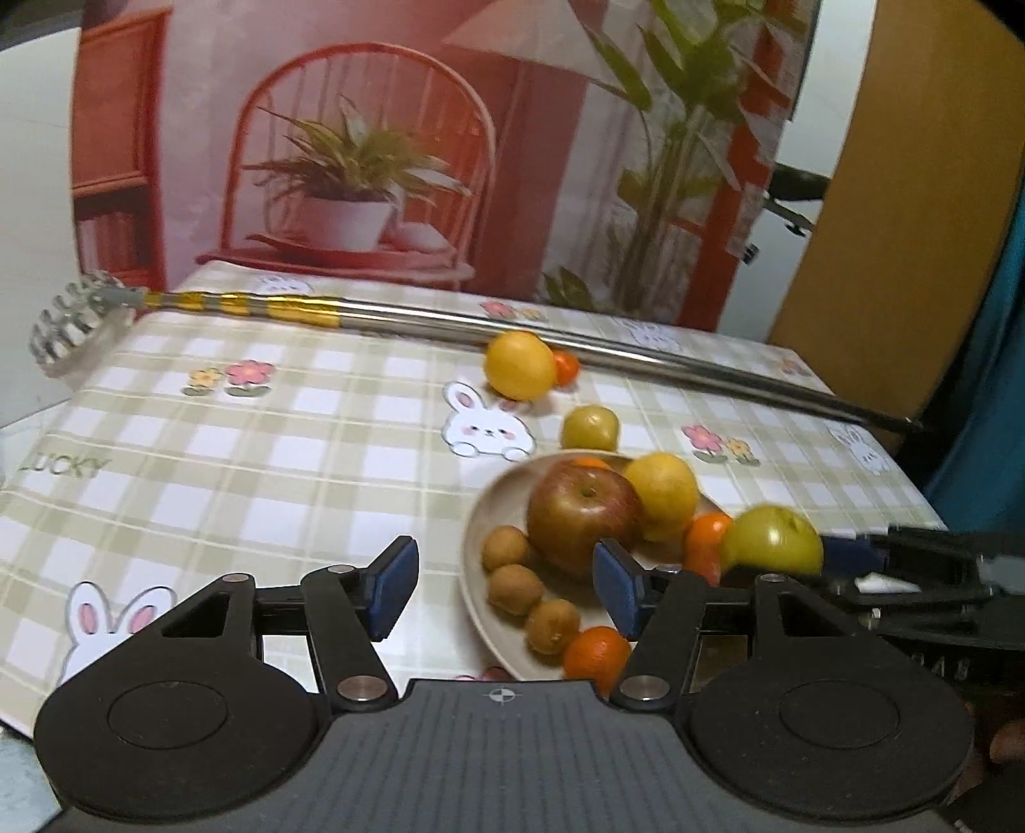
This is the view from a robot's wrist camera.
[request] If the red apple seen at (583, 516) were moved to exactly where the yellow citrus seen at (519, 366) is, would it look smaller in the photo?
Options: no | yes
[reply] yes
[request] A shout from the camera bounces off each object. Which of the red apple seen at (583, 516) or the yellow citrus seen at (519, 366) sends its echo back quicker?
Options: the red apple | the yellow citrus
[reply] the red apple
[request] Which side of the photo, top or bottom, should a crop start from so that the red apple seen at (583, 516) disappears before the yellow citrus seen at (519, 366)?
Options: bottom | top
[reply] bottom
